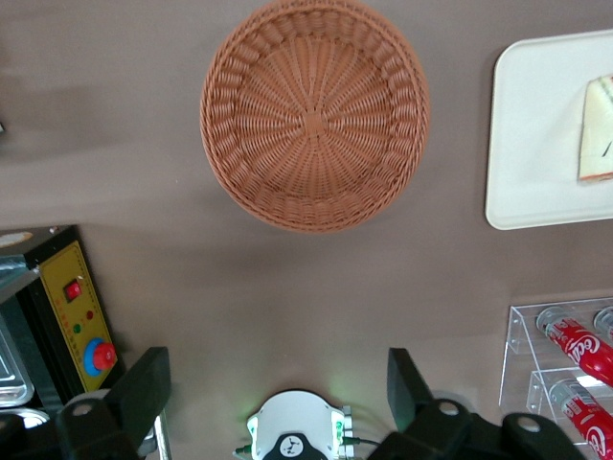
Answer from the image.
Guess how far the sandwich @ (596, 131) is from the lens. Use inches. 21
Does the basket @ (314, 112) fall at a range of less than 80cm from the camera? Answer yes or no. yes
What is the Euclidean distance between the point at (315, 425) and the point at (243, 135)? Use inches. 19
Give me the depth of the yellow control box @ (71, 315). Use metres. 0.54
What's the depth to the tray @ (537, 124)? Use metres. 0.53
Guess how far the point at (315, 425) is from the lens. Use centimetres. 64
